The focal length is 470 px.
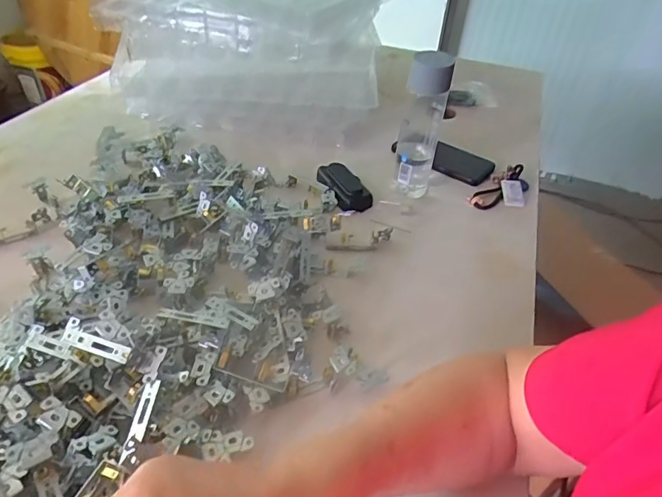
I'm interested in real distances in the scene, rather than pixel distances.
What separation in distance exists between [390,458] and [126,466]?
0.19 meters

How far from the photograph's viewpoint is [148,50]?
802mm

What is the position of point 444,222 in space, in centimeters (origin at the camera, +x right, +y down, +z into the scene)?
(16.8, -3.8, 69.7)

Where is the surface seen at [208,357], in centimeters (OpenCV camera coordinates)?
(-11.4, 10.2, 44.0)

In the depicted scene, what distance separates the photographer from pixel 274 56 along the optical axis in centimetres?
75.6

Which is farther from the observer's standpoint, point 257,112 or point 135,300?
point 257,112

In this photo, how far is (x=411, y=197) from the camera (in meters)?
0.72

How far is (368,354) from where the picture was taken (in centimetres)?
49.3

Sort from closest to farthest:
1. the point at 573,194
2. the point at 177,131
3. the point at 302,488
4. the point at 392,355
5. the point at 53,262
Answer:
the point at 302,488 < the point at 392,355 < the point at 53,262 < the point at 177,131 < the point at 573,194

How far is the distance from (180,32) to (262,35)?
0.14 m

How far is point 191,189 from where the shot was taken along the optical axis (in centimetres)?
62.9

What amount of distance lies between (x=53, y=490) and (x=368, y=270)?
38.0 centimetres

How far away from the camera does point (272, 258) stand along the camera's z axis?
583 millimetres

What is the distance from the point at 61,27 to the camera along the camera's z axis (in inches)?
88.81

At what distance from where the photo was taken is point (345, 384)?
46.3cm

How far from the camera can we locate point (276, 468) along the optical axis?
266mm

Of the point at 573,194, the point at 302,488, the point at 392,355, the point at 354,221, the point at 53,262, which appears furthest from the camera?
the point at 573,194

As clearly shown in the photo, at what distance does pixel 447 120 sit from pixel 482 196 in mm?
291

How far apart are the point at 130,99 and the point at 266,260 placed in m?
0.43

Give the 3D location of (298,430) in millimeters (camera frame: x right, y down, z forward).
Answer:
(-30, 165, 426)

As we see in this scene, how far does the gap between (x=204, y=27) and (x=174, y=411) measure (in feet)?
1.90

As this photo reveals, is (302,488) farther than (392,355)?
No

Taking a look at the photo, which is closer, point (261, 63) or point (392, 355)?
point (392, 355)
